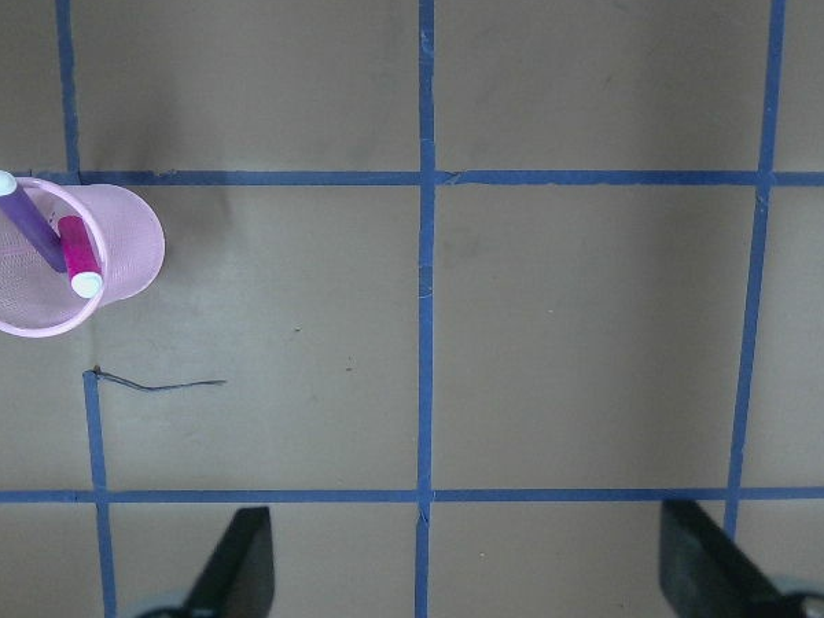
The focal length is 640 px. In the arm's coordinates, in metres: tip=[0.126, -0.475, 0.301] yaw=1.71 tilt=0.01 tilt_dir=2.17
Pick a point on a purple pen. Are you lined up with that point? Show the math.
Purple pen: pixel (2, 186)
Spot straight below the gripper: (428, 322)
Offset right in the picture ~ -0.225 m
Offset up in the picture ~ 0.098 m
Picture right, in the arm's axes = (cos(yaw), sin(yaw)) = (cos(1.71), sin(1.71)) = (-0.139, 0.990)
Picture up, in the arm's axes = (-sin(yaw), cos(yaw)) = (-0.990, -0.139)
Move = offset right * picture right + offset up * picture up = -0.225 * (-0.139, 0.990) + 0.098 * (-0.990, -0.139) = (-0.066, -0.236) m
New position = tip + move = (0.126, -0.475) + (-0.066, -0.236) = (0.060, -0.711) m
Length of the move = sqrt((-0.066)**2 + (-0.236)**2) = 0.245 m
Lined up (within 0.02 m)? 0.245 >= 0.02, so no
